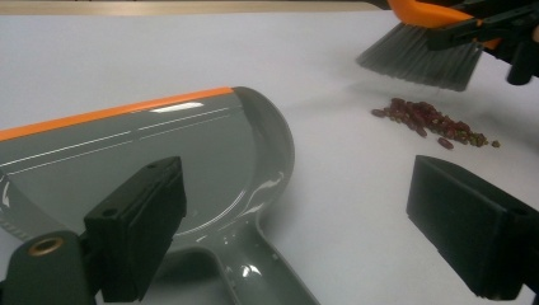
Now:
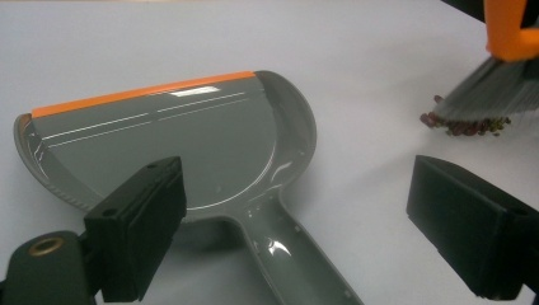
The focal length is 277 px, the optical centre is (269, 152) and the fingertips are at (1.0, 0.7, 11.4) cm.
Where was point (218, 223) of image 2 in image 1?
[188, 256]
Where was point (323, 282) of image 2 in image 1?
out of view
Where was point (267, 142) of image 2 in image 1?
[246, 162]
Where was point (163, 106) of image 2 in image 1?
[144, 123]
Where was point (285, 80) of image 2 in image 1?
[262, 96]
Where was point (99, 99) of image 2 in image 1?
[75, 118]
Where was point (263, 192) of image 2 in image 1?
[239, 217]
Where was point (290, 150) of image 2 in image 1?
[268, 170]
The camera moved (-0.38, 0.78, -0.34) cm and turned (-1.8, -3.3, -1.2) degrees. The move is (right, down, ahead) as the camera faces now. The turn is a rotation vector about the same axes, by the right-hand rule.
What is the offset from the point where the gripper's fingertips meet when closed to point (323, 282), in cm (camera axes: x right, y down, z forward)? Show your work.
In image 1: out of view, so can't triangulate
Depth: about 12.0 cm
Right of the camera = (x - centre x) * depth / focal length = (323 - 269) * 12.0 / 277 = 2.3 cm
Down from the camera = (y - centre y) * depth / focal length = (282 - 152) * 12.0 / 277 = 5.6 cm
From the fingertips = (right, down, depth) - fingertips = (2.3, 5.6, 12.0) - (1.0, 0.7, 11.4) = (1.3, 4.9, 0.6) cm
Would closing now pinch that exact spot? no
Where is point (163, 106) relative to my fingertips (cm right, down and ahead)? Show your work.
In image 1: (144, 123)
Lens distortion: small
Without the rotation = (144, 123) rotated by (1.8, 3.3, 1.2) degrees = (163, 113)
Parallax in y = 113 - 106 = 7 px, too small to triangulate
Depth: about 21.5 cm
Right of the camera = (x - centre x) * depth / focal length = (163 - 269) * 21.5 / 277 = -8.2 cm
Down from the camera = (y - centre y) * depth / focal length = (106 - 152) * 21.5 / 277 = -3.6 cm
From the fingertips = (right, down, depth) - fingertips = (-8.2, -3.6, 21.5) - (1.0, 0.7, 11.4) = (-9.2, -4.3, 10.1) cm
Would closing now pinch that exact spot? no
